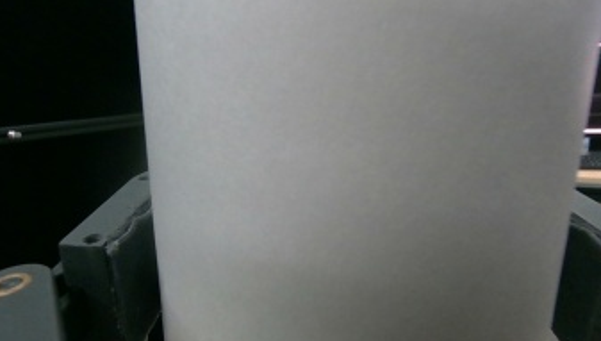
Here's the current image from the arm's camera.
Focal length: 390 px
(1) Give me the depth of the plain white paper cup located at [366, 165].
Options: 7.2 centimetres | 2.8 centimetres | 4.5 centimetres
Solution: 4.5 centimetres
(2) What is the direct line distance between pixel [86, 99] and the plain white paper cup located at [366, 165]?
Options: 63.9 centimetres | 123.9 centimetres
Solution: 123.9 centimetres
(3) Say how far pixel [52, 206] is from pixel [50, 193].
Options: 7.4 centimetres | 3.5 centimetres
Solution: 3.5 centimetres
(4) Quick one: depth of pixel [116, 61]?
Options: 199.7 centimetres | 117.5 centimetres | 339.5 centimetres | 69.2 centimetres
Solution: 117.5 centimetres
